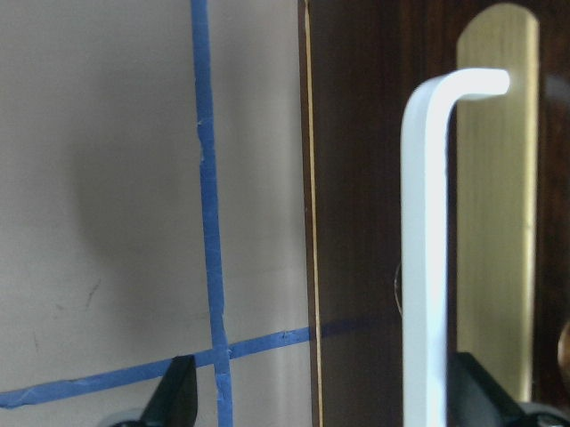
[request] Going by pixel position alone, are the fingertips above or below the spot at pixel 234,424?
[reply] In the photo, the fingertips are above the spot at pixel 234,424.
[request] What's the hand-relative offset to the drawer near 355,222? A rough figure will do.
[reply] Go 2 cm right, 5 cm up and 7 cm forward.
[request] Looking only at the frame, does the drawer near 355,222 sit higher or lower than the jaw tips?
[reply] The drawer near 355,222 is higher in the frame.
